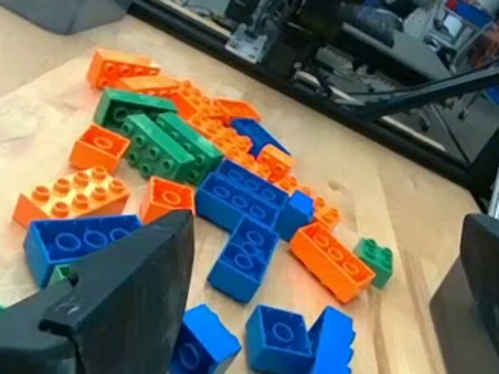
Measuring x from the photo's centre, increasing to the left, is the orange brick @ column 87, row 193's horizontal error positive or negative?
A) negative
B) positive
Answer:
B) positive
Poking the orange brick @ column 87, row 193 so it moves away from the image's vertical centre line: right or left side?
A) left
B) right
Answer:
B) right
